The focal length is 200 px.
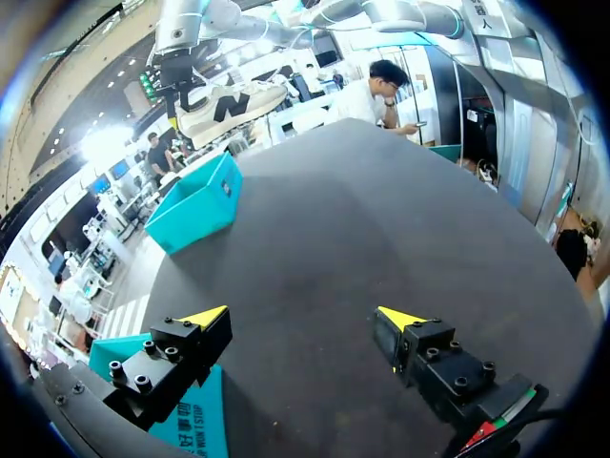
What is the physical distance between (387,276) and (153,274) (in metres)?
2.899

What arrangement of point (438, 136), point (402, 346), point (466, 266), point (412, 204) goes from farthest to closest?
point (438, 136)
point (412, 204)
point (466, 266)
point (402, 346)

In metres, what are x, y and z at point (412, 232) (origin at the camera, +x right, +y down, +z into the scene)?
(0.196, -0.003, 0.325)

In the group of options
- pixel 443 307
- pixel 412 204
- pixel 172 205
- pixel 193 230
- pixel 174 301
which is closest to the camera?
pixel 443 307

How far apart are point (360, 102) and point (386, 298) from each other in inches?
47.88

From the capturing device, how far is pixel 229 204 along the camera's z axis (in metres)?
0.594

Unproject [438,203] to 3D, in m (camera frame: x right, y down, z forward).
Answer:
(0.280, -0.062, 0.345)

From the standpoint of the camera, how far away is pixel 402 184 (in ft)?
1.404

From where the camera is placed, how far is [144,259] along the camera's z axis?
265.5cm

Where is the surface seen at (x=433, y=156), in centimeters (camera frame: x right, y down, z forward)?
(37.8, -22.6, 46.6)

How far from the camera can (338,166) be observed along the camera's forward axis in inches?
23.43

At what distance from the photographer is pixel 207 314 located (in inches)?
3.62

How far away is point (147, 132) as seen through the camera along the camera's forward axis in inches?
172.10

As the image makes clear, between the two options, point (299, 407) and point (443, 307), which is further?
point (443, 307)

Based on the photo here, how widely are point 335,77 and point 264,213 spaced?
5.553 m

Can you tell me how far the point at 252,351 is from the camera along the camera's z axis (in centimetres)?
27.2

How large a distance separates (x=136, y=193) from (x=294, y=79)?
517.8 cm

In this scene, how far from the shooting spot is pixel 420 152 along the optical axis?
1.647ft

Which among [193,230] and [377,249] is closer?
[377,249]

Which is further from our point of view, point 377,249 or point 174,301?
point 174,301

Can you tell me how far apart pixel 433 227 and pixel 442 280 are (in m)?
0.111

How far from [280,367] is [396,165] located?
1.763 ft

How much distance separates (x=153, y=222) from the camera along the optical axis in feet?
1.672
